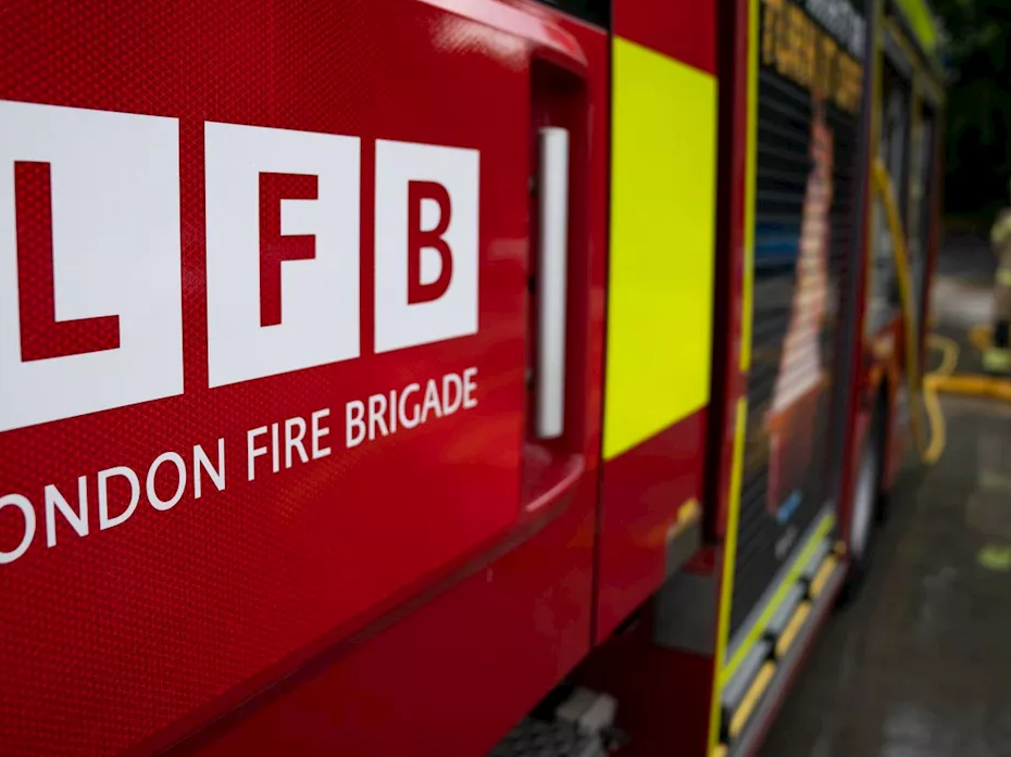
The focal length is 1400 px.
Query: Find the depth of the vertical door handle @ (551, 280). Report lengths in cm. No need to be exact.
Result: I'd estimate 171 centimeters.
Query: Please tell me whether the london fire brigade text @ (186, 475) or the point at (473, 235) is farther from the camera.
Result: The point at (473, 235), it's more distant.
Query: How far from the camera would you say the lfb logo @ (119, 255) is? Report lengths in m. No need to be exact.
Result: Maybe 1.11 meters.
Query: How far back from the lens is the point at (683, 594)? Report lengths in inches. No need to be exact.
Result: 98 inches or so.
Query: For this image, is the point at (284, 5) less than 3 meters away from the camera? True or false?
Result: true
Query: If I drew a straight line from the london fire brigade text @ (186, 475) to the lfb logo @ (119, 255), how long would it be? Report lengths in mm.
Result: About 193 millimeters, straight-line.
